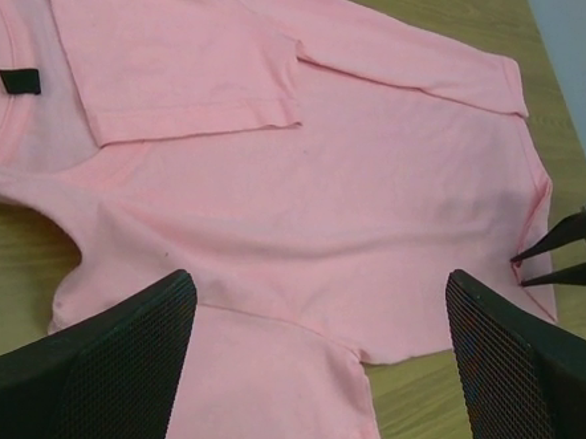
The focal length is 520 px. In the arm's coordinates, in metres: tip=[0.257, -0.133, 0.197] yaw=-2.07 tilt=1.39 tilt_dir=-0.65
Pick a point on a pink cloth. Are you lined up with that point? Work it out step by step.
Pink cloth: at (236, 126)
Where the gripper would land, going straight down: (110, 363)
Gap right in the image ≈ 0.059 m
Gap up in the image ≈ 0.179 m
Image right, in the arm's axes = (cos(yaw), sin(yaw)) = (cos(-2.07), sin(-2.07)) = (-0.479, -0.878)
Image up, in the arm's axes = (-sin(yaw), cos(yaw)) = (0.878, -0.479)
Move = gap right * image right + gap up * image up = 0.059 * (-0.479, -0.878) + 0.179 * (0.878, -0.479) = (0.129, -0.138) m
New position = tip + move = (0.257, -0.133) + (0.129, -0.138) = (0.386, -0.271) m
Distance to move = sqrt(0.129^2 + (-0.138)^2) = 0.189 m
Lined up (within 0.02 m)? 0.189 >= 0.02, so no
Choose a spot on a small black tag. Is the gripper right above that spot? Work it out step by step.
Small black tag: at (24, 80)
Where the gripper would land, going straight down: (110, 363)
Gap right in the image ≈ -0.079 m
Gap up in the image ≈ 0.152 m
Image right, in the arm's axes = (cos(yaw), sin(yaw)) = (cos(-2.07), sin(-2.07)) = (-0.479, -0.878)
Image up, in the arm's axes = (-sin(yaw), cos(yaw)) = (0.878, -0.479)
Move = gap right * image right + gap up * image up = -0.079 * (-0.479, -0.878) + 0.152 * (0.878, -0.479) = (0.171, -0.003) m
New position = tip + move = (0.257, -0.133) + (0.171, -0.003) = (0.428, -0.136) m
Distance to move = sqrt(0.171^2 + (-0.003)^2) = 0.171 m
Lined up (within 0.02 m)? 0.171 >= 0.02, so no
